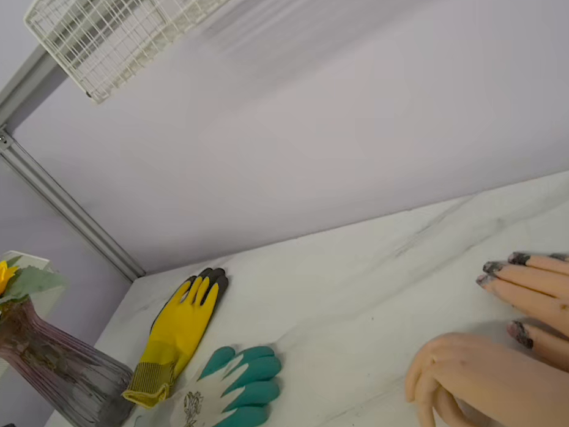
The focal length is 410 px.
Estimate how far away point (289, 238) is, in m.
0.679
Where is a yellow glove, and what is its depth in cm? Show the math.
Position in the image: (181, 322)
Opposite edges: (140, 404), (208, 268)
Size in the image = √((208 - 140)² + (404 - 268)²) = 152 px
Physical size ≈ 22.5 cm
Depth = focal length × physical size / size in the image = 410 × 22.5 / 152 = 60.7 cm
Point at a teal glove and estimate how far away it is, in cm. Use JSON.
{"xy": [202, 416], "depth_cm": 47.4}
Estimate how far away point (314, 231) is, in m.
0.647
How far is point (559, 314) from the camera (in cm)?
29.8
